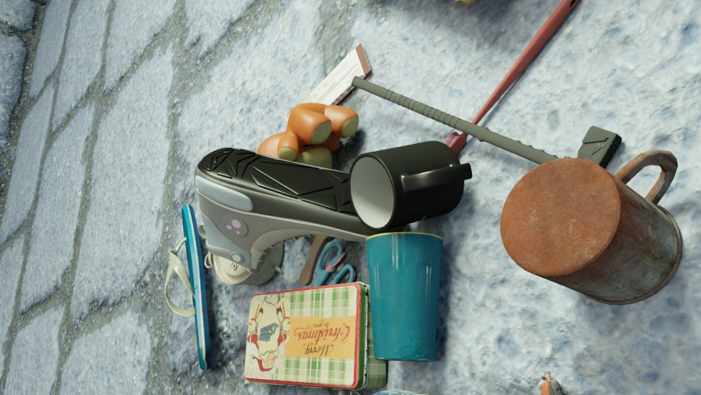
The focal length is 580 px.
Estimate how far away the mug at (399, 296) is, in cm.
58.1
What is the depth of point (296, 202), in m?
0.658
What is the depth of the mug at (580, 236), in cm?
43.0
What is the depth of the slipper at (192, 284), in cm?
92.0
